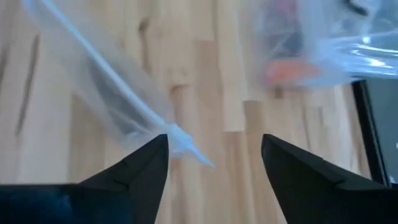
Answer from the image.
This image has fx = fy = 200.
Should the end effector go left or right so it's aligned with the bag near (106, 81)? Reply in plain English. From the hand's current position, the bag near (106, 81) is to the left.
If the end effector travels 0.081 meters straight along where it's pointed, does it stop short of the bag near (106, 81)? Yes
